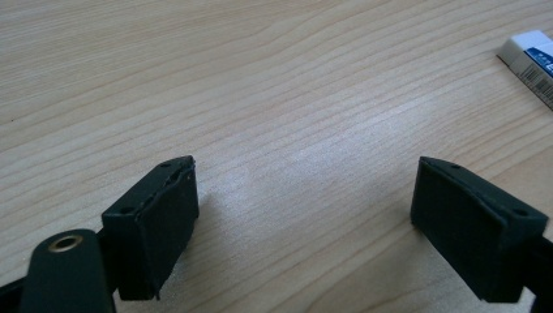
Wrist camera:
Locate the eraser and estimate the distance from the camera (inches). Answer: <531, 55>, 5in
Say whether the spot at pixel <154, 145> is located less than 7in from the camera that shot this. Answer: yep
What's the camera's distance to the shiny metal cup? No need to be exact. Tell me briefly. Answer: I don't see a shiny metal cup.
